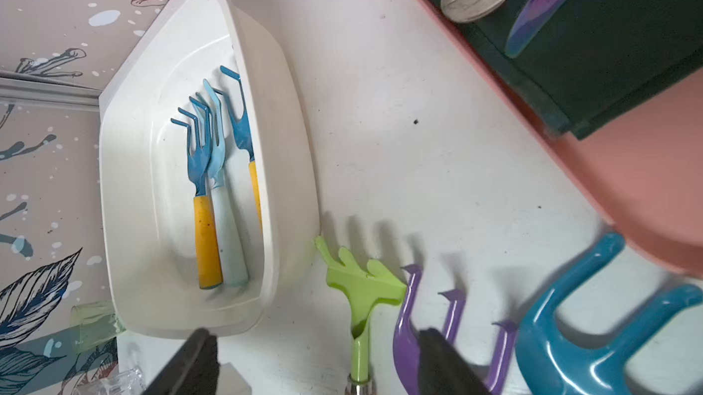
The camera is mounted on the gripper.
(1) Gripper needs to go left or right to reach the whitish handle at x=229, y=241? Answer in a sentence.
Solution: To line up with the whitish handle at x=229, y=241, the gripper must shift left.
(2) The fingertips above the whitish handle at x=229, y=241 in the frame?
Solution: No.
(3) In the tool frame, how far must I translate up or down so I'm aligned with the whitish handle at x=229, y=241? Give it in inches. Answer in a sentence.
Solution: The gripper's vertical error to the whitish handle at x=229, y=241, expressed in its own frame, is 6.6 in down.
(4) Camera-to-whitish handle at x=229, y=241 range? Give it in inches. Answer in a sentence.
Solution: From the viewpoint of this photo, the whitish handle at x=229, y=241 is 15.2 in away.
